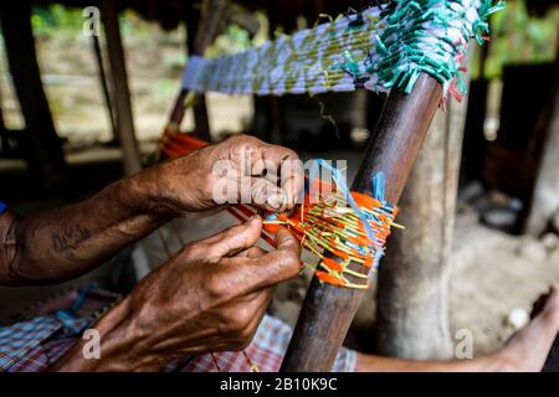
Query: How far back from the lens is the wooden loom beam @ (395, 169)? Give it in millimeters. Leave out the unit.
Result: 517
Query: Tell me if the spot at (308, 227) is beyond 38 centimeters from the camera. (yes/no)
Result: yes
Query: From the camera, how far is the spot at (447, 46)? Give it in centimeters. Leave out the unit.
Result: 51.1
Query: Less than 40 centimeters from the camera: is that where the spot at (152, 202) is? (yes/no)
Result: no
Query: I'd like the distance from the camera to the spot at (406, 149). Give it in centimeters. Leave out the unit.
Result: 51.6
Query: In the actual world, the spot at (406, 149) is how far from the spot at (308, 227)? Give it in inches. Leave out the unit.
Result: 5.9
